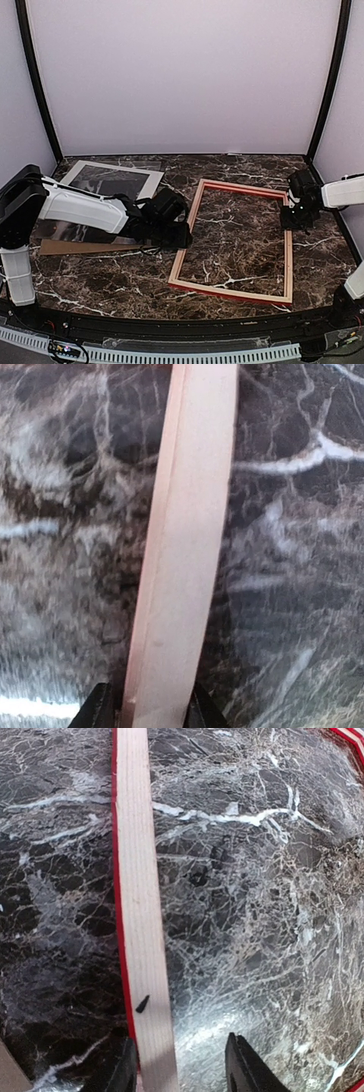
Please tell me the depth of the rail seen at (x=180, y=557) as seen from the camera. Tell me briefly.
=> Roughly 76 millimetres from the viewpoint.
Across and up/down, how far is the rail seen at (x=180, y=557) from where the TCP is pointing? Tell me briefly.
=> 8 millimetres right and 52 millimetres up, then it's aligned.
